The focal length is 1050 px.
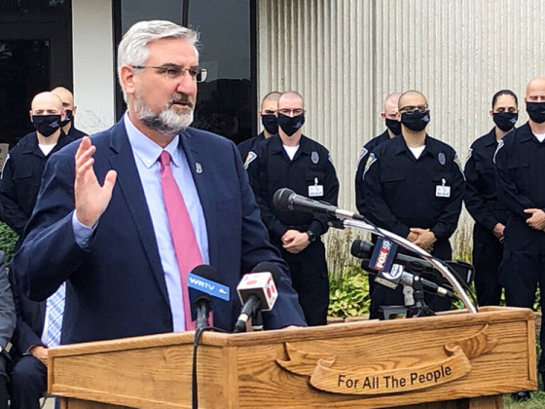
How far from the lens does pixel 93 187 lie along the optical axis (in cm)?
308

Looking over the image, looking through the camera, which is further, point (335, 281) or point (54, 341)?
point (335, 281)

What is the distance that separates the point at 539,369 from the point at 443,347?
20.7ft

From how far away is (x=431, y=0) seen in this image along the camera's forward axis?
1172 cm

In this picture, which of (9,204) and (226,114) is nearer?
(9,204)

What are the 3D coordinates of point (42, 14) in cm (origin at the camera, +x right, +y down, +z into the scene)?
(-248, -205, 1129)

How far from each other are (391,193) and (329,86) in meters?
2.89

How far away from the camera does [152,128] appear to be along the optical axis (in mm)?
3518

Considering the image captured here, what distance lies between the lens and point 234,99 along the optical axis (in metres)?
11.7

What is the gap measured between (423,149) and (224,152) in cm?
542

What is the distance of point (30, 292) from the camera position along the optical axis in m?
3.33

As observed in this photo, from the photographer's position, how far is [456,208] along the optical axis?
8.90 meters

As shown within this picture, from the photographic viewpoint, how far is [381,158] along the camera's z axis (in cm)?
900

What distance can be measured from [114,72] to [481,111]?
13.5ft

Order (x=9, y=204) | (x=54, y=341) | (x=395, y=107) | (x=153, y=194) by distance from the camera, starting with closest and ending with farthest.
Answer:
(x=153, y=194)
(x=54, y=341)
(x=9, y=204)
(x=395, y=107)

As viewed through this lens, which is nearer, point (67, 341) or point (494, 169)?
point (67, 341)

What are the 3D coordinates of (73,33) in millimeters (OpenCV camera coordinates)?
(-2142, -1838, 11266)

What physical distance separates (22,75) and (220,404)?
9.26m

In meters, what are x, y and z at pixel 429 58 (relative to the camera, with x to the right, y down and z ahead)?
(1.76, -1.63, 11.73)

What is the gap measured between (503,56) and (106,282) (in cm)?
916

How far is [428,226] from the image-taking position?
29.0 ft

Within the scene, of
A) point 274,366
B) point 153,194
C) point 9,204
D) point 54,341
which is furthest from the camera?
point 9,204

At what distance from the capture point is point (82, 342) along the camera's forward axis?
136 inches
